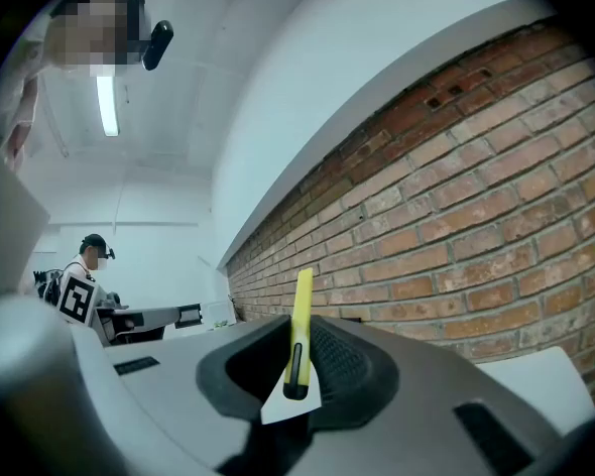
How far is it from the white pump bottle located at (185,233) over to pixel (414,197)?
not found
Judging by depth only, is pixel (261,191) nearer to the viewer than the knife?
no
How far away does pixel (222,272) sit from the point where this was shot?
1927 mm
in the picture how much farther away pixel (173,267) is than pixel (291,254)
959 mm
